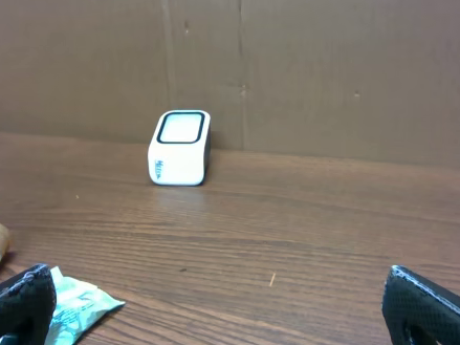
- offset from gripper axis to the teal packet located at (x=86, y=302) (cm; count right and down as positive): [-11.8, 17.2]
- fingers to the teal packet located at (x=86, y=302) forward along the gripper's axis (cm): 15.0
